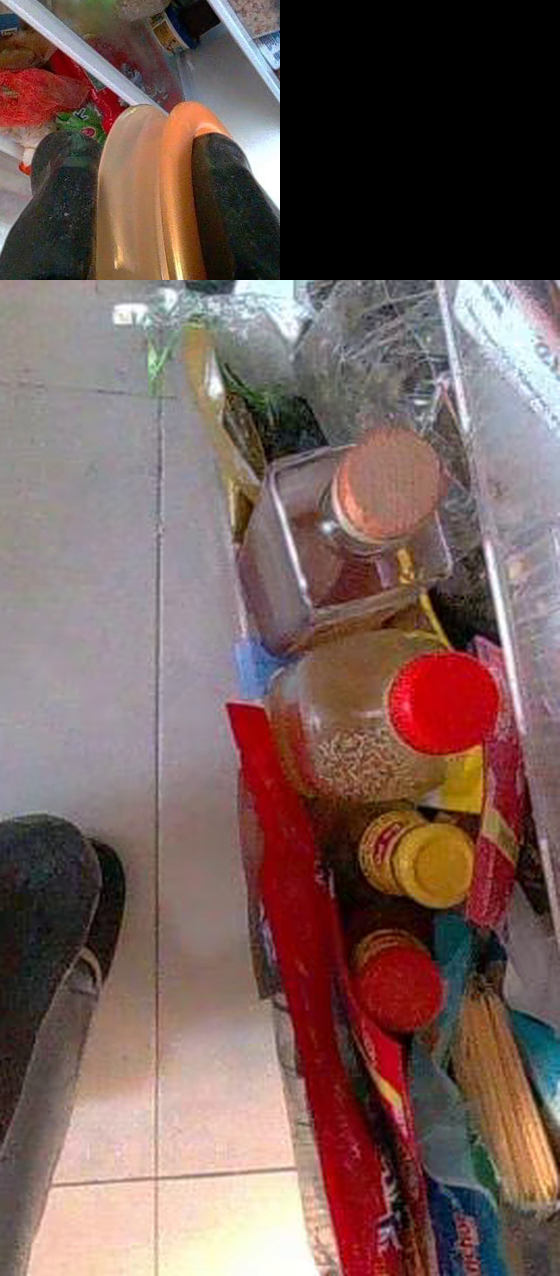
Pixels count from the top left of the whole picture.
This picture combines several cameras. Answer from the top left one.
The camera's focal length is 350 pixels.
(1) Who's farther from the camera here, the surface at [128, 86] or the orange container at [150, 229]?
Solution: The surface at [128, 86]
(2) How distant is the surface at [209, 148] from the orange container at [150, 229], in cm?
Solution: ~2.4 centimeters
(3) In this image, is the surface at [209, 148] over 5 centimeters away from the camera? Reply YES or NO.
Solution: YES
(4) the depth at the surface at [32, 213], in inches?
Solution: ~2.6 inches
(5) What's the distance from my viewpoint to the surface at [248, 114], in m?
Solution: ~0.566 meters
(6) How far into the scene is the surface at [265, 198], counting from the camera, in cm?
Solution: ~6.8 centimeters
